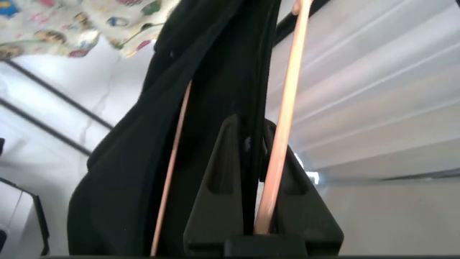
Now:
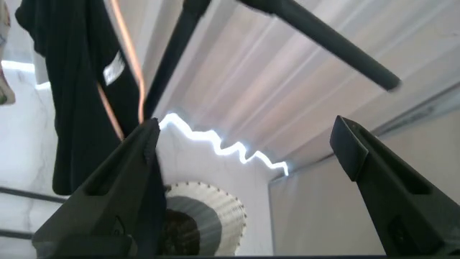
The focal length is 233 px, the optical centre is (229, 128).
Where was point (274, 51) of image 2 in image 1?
[360, 58]
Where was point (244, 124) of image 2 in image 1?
[294, 122]
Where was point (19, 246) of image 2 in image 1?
[70, 154]
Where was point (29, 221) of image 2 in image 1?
[85, 136]
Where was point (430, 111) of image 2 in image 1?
out of view
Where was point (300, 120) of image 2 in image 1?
[353, 137]
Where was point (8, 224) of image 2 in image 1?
[68, 132]
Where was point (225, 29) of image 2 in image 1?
[318, 21]
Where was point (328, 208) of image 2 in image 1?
[349, 233]
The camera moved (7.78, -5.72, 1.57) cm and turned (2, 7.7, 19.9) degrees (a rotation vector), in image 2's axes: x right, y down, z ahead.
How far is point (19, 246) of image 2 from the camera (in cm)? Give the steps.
Match in image 1: (70, 154)
Lens distortion: too large to triangulate
Estimated depth ~ 82.1 cm
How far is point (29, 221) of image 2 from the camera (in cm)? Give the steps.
Match in image 1: (85, 136)
Lens distortion: too large to triangulate
Estimated depth ~ 86.6 cm
